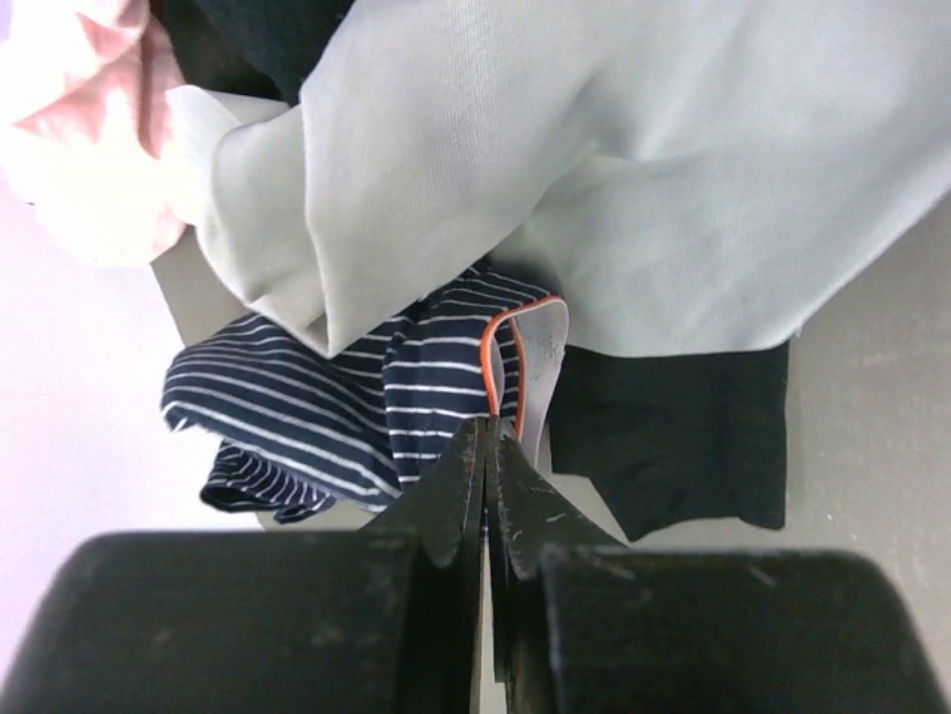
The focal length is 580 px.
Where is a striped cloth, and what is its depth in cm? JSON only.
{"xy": [315, 430], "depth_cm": 17.2}
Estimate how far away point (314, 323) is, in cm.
14.3
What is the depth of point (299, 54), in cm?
11.3
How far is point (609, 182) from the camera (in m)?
0.156
